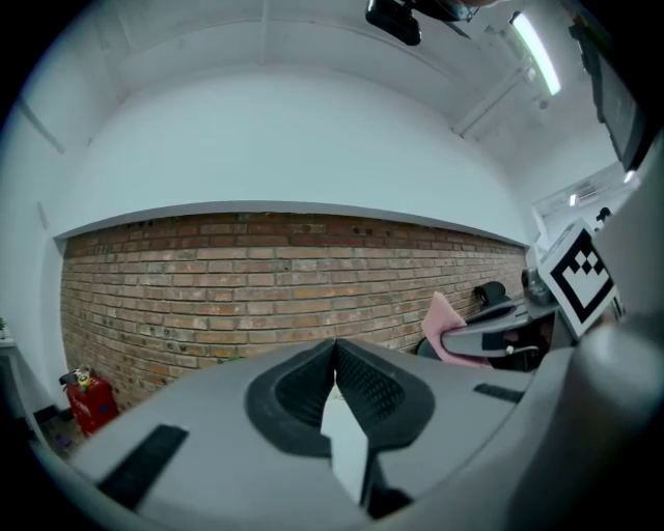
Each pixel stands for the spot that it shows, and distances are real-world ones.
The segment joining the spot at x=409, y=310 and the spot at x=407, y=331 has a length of 109 mm.
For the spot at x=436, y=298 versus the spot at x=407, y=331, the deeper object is the spot at x=407, y=331.
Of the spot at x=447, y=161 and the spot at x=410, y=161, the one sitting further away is the spot at x=447, y=161.
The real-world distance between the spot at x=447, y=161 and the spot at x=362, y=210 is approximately 989 mm.
